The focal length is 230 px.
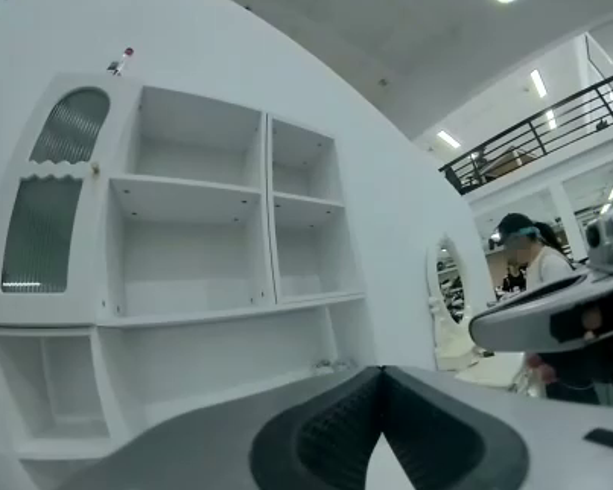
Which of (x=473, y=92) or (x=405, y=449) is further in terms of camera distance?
(x=473, y=92)

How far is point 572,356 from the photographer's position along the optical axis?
0.069 m

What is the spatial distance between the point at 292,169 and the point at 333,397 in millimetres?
1065

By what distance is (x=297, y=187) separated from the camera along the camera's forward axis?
1040 millimetres

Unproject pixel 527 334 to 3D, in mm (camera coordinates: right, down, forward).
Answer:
(124, 54, 87)

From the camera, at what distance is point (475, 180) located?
3720 mm

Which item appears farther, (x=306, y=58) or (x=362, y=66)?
(x=362, y=66)

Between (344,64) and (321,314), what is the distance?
4971 millimetres

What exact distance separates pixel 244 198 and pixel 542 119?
5437 millimetres

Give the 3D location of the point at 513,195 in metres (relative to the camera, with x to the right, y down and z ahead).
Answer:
(3.489, -0.923, 2.852)

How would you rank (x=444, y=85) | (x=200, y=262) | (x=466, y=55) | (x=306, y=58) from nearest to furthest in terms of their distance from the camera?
(x=200, y=262), (x=306, y=58), (x=466, y=55), (x=444, y=85)

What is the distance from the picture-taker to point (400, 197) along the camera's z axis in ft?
4.610

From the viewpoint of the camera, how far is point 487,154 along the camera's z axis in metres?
3.413

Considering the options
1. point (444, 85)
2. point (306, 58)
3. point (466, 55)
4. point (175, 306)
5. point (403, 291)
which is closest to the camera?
point (175, 306)

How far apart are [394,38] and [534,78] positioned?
3.373 meters

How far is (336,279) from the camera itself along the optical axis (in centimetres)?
84.7

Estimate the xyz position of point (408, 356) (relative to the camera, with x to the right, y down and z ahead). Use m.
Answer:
(0.492, 0.581, 1.008)

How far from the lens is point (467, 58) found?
10.060 ft

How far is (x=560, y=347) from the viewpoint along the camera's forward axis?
6.9cm

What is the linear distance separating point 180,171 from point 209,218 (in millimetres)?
235

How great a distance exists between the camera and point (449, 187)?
193.5 cm

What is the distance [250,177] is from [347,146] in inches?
28.62
